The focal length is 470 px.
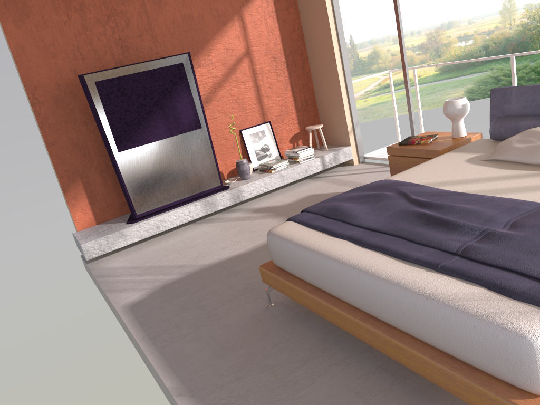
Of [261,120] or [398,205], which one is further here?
[261,120]

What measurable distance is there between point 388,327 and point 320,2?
472 cm

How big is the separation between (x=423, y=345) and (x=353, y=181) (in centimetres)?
372

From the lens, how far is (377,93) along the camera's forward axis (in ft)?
72.8

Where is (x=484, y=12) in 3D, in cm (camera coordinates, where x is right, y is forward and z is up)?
(937, 2044, 829)

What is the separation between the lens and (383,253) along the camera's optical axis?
233 centimetres

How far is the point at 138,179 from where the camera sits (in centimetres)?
497

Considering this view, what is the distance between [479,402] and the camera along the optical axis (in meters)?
1.75

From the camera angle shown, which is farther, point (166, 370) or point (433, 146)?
point (433, 146)

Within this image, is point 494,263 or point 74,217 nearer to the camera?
point 494,263

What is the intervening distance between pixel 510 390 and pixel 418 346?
16.0 inches

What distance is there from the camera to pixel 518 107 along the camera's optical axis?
3.72 m

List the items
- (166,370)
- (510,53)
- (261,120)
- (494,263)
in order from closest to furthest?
(494,263), (166,370), (261,120), (510,53)

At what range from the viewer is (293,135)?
21.1ft

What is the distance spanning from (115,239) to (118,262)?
0.81 ft

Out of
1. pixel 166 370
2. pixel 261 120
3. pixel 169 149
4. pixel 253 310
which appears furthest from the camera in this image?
pixel 261 120

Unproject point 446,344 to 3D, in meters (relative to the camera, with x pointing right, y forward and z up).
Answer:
(0.70, 1.86, -0.56)

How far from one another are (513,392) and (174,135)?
13.8 ft

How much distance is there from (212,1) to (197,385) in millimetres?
4547

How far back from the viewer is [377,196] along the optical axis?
3.05m

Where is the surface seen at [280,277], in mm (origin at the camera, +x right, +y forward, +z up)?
(68, 2927, -467)

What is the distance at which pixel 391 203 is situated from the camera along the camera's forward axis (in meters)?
2.88

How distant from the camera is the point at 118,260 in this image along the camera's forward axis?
4797 millimetres
